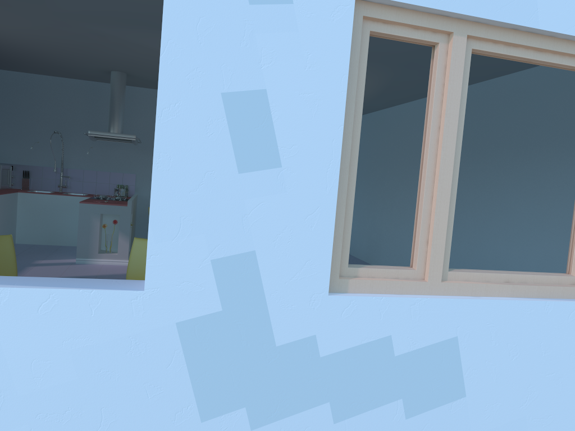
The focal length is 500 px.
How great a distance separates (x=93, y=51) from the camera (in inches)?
226

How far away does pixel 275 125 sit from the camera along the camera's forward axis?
2.01 m

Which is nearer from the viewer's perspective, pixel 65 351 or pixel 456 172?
pixel 65 351

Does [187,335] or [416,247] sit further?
[416,247]

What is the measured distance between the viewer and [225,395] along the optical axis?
2.05 metres

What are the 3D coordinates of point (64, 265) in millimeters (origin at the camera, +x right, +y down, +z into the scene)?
(-2612, 588, 5828)

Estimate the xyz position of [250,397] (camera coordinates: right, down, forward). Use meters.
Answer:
(-0.15, 0.76, 2.08)

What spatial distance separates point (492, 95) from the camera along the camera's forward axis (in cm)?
537

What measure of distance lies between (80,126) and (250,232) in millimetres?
6640

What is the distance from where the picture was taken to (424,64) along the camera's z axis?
16.7ft

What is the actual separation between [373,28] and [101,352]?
175 cm

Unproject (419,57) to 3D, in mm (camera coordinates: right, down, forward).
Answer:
(1277, -1533, 4831)

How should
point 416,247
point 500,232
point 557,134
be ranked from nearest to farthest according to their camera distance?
point 416,247, point 557,134, point 500,232

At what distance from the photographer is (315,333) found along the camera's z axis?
6.98 feet

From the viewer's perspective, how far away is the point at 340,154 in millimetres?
2089

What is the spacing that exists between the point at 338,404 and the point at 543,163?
334 centimetres

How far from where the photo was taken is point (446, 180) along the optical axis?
229 cm

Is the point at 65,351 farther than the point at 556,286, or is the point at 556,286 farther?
the point at 556,286

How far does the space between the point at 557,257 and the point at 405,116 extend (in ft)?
12.0

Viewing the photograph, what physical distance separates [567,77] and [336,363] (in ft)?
12.1

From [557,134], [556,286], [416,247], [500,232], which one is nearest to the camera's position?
[416,247]

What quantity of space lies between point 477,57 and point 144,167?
533 cm

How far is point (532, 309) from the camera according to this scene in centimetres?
241
